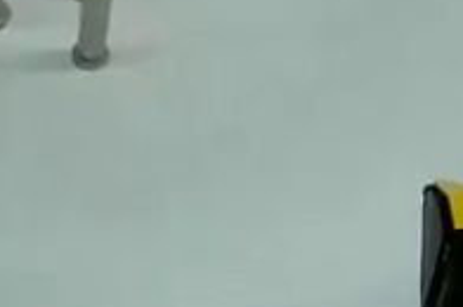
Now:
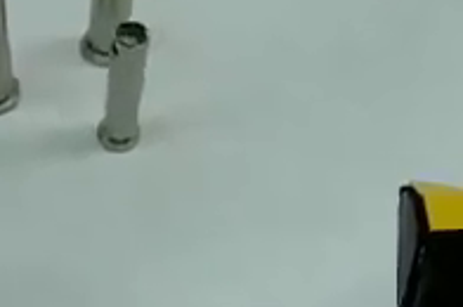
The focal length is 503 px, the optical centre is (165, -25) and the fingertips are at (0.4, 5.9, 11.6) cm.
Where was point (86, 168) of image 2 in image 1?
[60, 82]
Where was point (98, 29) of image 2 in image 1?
out of view
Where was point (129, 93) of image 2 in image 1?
[99, 11]
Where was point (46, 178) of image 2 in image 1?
[24, 88]
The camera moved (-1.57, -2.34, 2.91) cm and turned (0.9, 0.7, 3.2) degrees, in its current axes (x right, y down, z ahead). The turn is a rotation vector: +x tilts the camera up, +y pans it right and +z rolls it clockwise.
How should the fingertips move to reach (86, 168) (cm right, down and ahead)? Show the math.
Same point in image 1: (60, 82)
Lens distortion: too large to triangulate
Estimated depth ≈ 19.5 cm
Right of the camera ≈ -3.3 cm
Down from the camera ≈ 8.0 cm
Offset = (right, down, depth) − fingertips = (-3.3, 8.0, 19.5) − (0.4, 5.9, 11.6) = (-3.7, 2.1, 7.9) cm
Between the fingers? no
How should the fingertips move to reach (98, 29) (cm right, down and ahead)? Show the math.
Same point in image 1: out of view, so can't triangulate
Estimated depth ≈ 23.5 cm
Right of the camera = (x − centre x) × depth ÷ focal length = (98 − 165) × 23.5 ÷ 503 = -3.1 cm
Down from the camera = (y − centre y) × depth ÷ focal length = (29 − (-25)) × 23.5 ÷ 503 = 2.5 cm
Offset = (right, down, depth) − fingertips = (-3.1, 2.5, 23.5) − (0.4, 5.9, 11.6) = (-3.5, -3.4, 11.9) cm
Between the fingers? no
